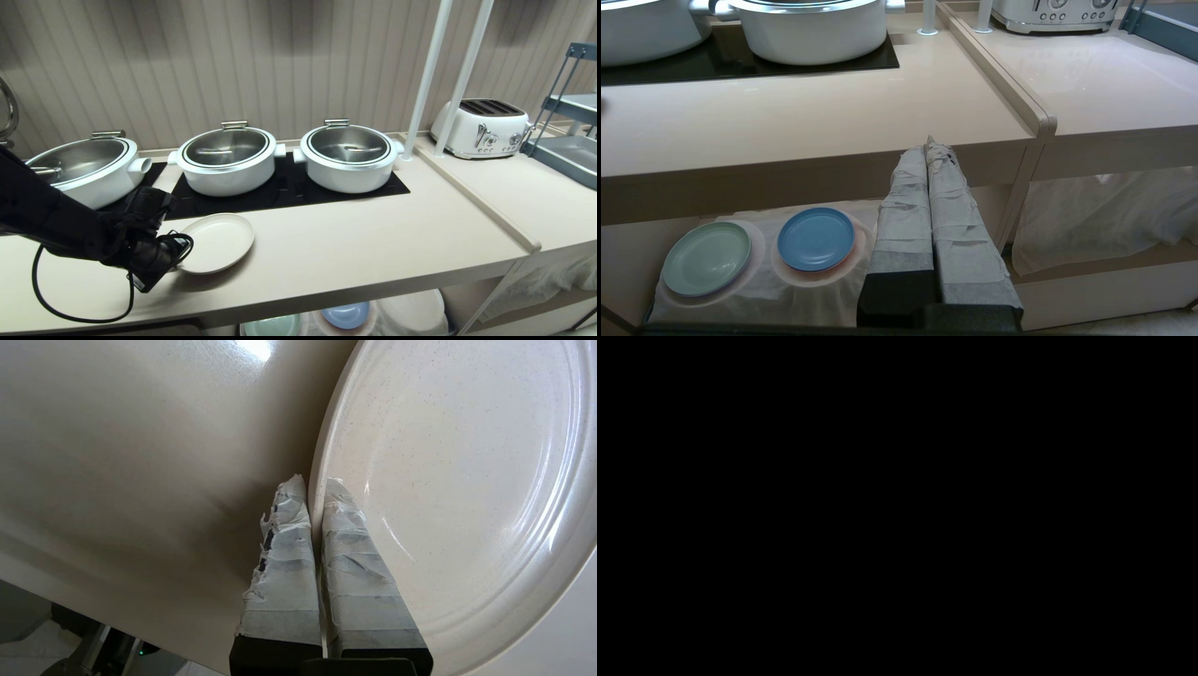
In this photo, of the point at (543,655) and the point at (15,635), the one closer to the camera is the point at (543,655).
In this photo, of the point at (189,649) and the point at (14,629), the one closer to the camera is the point at (189,649).
In this photo, of the point at (76,631) and the point at (229,609), the one closer to the camera is the point at (229,609).
